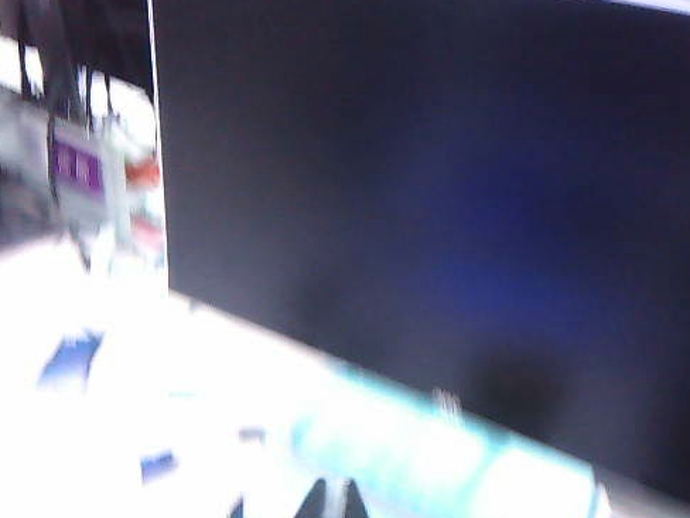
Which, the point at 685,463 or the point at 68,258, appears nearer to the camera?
the point at 685,463

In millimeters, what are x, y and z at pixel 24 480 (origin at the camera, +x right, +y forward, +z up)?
(-297, 633, -206)

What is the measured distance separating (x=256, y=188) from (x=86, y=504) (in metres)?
0.351

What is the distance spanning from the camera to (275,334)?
540 mm

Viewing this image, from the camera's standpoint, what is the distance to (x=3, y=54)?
104.6cm

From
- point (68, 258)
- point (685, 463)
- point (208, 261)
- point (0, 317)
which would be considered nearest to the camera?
point (685, 463)

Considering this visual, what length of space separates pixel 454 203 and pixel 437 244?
0.110 feet

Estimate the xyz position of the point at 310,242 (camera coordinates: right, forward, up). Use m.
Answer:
(-0.025, 0.476, 0.012)

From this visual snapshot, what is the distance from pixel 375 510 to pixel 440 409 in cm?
9.7

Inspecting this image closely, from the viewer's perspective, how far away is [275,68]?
42.3 cm

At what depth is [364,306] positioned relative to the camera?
0.479 m

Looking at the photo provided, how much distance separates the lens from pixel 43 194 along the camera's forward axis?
3.238 feet

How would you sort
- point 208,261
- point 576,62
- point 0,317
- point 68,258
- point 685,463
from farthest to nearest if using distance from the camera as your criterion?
point 68,258 > point 0,317 > point 208,261 > point 685,463 > point 576,62

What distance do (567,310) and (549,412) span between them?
0.277 feet

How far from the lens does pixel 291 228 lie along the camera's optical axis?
1.572 feet

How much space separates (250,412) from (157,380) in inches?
4.21

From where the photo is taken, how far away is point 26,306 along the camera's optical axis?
0.853 metres

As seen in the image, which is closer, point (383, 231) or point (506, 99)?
point (506, 99)

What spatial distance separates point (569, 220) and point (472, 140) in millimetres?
74

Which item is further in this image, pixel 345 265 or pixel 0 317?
pixel 0 317

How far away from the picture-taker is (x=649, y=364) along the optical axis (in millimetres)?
387

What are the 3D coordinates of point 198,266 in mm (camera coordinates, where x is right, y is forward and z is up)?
(-121, 548, -6)

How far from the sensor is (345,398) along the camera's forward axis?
2.002ft
